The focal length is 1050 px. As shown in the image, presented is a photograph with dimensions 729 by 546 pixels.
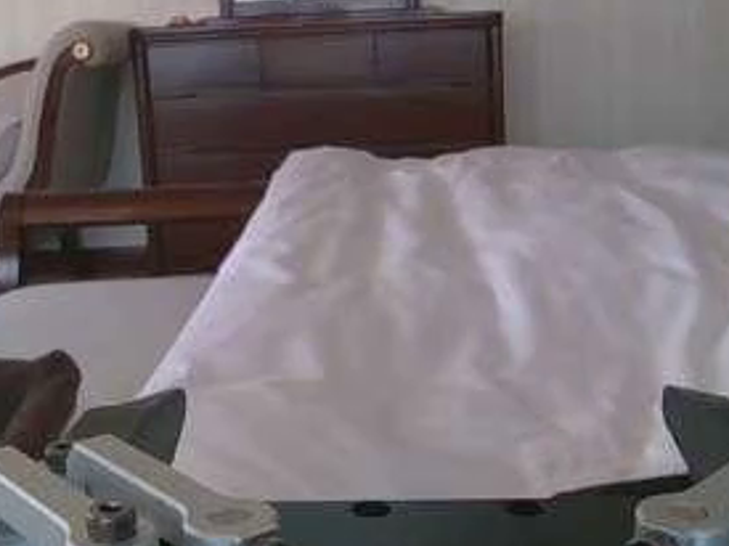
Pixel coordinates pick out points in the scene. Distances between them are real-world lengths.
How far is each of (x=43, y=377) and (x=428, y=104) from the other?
2.731 m

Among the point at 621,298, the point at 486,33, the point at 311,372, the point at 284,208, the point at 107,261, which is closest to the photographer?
the point at 311,372

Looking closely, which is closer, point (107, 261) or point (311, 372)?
point (311, 372)

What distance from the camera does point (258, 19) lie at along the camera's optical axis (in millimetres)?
3325

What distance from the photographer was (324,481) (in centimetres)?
52.5

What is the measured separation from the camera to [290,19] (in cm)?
327.1

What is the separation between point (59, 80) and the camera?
2.982 metres

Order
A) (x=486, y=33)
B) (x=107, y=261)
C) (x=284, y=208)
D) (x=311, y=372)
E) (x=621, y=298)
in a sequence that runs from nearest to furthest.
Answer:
(x=311, y=372)
(x=621, y=298)
(x=284, y=208)
(x=486, y=33)
(x=107, y=261)

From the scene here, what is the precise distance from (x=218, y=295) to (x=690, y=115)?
10.444 feet

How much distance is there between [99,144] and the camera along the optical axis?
3449 millimetres

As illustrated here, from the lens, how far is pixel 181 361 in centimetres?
71.5

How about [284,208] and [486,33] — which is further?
[486,33]

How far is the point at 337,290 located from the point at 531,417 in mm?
276

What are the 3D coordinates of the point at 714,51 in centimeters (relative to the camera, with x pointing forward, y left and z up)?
(370.6, -126.2, 79.9)

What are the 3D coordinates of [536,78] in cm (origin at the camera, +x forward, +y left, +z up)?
(372.9, -62.1, 70.5)

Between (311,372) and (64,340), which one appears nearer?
(311,372)

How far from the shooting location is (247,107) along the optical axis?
3.266 meters

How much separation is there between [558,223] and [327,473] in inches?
25.81

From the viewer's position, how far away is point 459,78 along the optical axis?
3.246m

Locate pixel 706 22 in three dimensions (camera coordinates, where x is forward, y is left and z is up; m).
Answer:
(3.682, -1.229, 0.900)

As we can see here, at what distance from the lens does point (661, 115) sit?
375.9cm

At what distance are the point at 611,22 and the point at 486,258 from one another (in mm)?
2900

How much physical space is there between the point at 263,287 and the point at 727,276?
401 mm
